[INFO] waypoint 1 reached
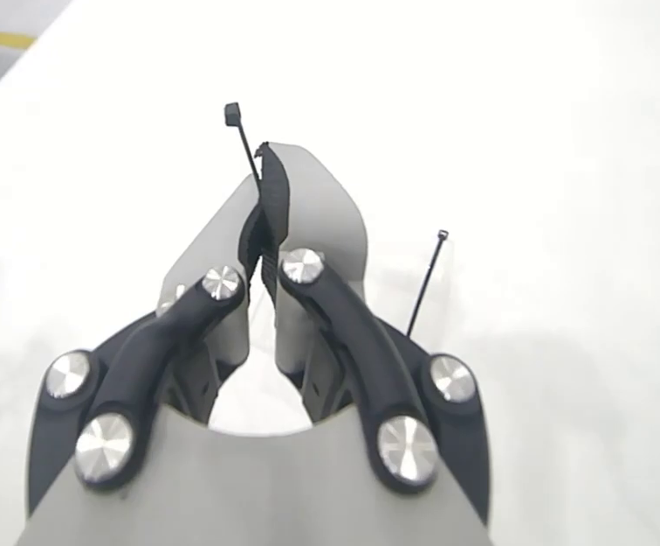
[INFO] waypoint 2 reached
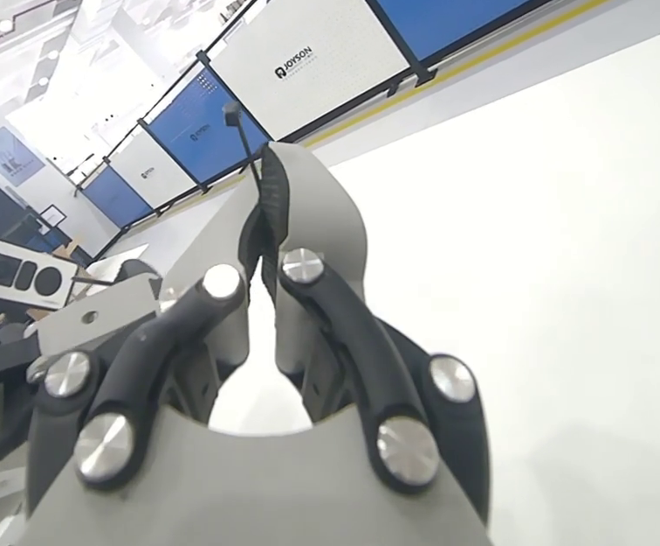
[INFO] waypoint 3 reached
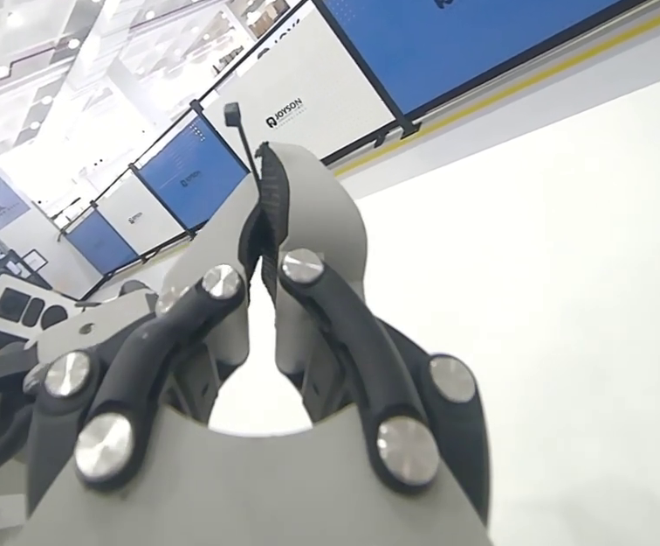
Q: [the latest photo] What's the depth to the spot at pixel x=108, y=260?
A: It's about 423.4 cm away.
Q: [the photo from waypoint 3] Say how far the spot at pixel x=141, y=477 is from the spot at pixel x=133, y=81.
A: I get 621.5 cm.
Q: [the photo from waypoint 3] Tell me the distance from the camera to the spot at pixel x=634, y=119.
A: It's about 35.5 cm away.
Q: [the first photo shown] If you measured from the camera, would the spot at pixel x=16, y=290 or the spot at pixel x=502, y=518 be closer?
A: Looks like the spot at pixel x=502, y=518.
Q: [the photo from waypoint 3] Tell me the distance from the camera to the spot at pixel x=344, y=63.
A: Approximately 232.3 cm.
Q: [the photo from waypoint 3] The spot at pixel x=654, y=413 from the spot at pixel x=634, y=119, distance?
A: roughly 26.9 cm
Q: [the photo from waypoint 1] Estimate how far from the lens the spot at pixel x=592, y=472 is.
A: 22.0 cm.
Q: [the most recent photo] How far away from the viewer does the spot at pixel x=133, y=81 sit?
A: Maybe 485.8 cm.
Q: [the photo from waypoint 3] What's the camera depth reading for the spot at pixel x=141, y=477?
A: Roughly 6.5 cm.
